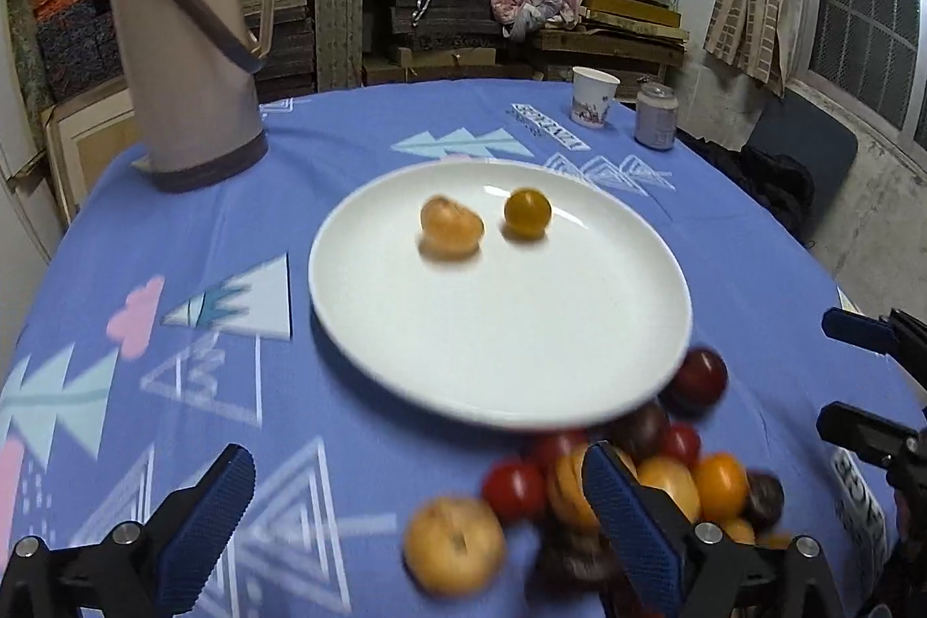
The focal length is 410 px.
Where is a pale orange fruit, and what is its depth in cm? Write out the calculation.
Location: (451, 226)
Edges: (420, 219), (478, 241)
Span in the image = sqrt((478 - 420)^2 + (241 - 219)^2) = 62 px
Real span ≈ 4.4 cm
Distance from the camera = focal length * real span / span in the image = 410 * 4.4 / 62 = 29.1 cm
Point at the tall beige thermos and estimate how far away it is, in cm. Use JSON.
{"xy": [192, 45], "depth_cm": 29.0}
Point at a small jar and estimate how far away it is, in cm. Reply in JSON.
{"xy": [656, 115], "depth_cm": 44.7}
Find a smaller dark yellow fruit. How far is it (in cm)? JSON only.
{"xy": [528, 213], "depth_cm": 29.0}
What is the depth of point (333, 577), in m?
0.161
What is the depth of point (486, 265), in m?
0.291
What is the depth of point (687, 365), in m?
0.203
